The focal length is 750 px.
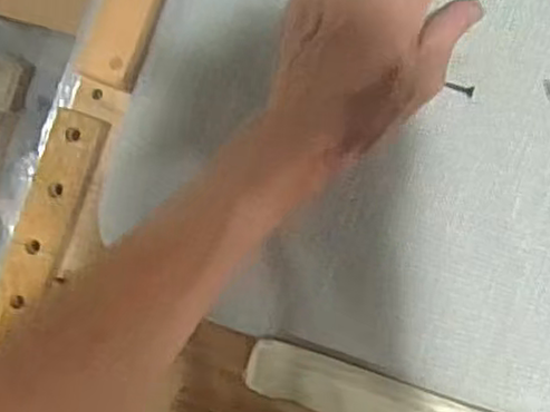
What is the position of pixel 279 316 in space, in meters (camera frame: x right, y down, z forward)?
(0.003, 0.065, 0.448)

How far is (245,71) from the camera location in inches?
17.63

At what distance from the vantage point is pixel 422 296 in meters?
0.445

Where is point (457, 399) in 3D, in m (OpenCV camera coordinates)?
(0.109, 0.114, 0.440)

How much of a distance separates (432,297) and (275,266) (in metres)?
0.096

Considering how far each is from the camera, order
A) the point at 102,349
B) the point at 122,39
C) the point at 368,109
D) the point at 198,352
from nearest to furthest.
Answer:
the point at 102,349
the point at 368,109
the point at 122,39
the point at 198,352

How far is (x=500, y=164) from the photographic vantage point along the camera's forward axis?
437mm

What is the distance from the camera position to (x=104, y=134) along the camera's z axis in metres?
0.507

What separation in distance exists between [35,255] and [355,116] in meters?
0.250

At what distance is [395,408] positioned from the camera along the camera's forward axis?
1.447 ft

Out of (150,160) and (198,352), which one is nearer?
(150,160)

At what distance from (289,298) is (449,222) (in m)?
0.106

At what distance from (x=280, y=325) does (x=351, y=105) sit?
154 mm

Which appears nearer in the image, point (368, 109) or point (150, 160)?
point (368, 109)

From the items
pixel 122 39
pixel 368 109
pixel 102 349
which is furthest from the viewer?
pixel 122 39

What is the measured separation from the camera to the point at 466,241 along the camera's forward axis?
1.448ft

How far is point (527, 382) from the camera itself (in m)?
0.439

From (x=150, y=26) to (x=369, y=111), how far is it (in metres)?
0.170

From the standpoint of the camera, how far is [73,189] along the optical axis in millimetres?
502

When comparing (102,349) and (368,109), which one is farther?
(368,109)

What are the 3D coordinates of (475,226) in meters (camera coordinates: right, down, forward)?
(0.121, 0.012, 0.440)

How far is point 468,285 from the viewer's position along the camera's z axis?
0.442 m

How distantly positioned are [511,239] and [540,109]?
0.080m
